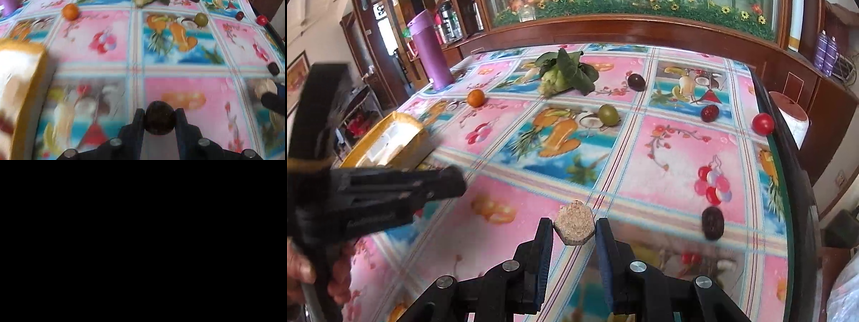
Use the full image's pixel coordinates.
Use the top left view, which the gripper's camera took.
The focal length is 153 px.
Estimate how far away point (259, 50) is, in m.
0.258
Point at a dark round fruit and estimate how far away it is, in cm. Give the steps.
Location: (159, 126)
Edge pixels: (160, 100), (160, 135)
Size in the image = 135 − 100 = 35 px
Actual size ≈ 2.8 cm
Depth = focal length × actual size / size in the image = 153 × 2.8 / 35 = 12.2 cm
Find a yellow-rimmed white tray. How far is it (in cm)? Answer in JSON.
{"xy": [29, 74], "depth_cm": 11.6}
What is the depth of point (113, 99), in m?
0.159
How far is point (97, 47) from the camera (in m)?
0.199
